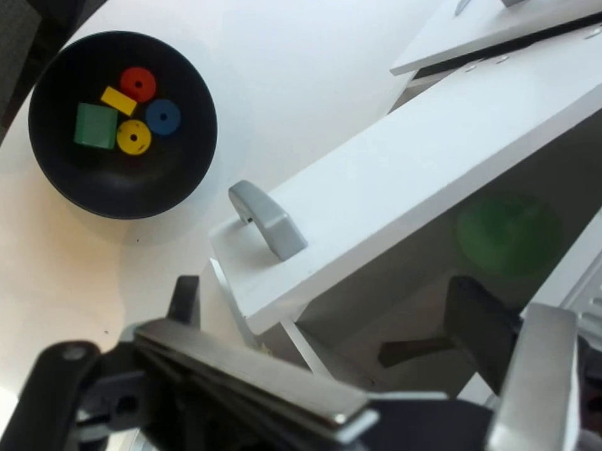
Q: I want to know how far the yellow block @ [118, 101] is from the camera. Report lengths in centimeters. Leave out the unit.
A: 44.8
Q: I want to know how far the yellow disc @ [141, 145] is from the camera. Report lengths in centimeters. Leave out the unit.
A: 47.6
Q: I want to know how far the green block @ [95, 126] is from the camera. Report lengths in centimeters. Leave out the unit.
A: 44.8
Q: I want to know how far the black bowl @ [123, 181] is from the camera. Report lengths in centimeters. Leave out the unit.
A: 47.6
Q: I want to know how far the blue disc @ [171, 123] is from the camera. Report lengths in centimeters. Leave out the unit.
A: 47.5
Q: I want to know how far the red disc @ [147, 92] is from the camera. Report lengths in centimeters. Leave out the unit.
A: 46.4
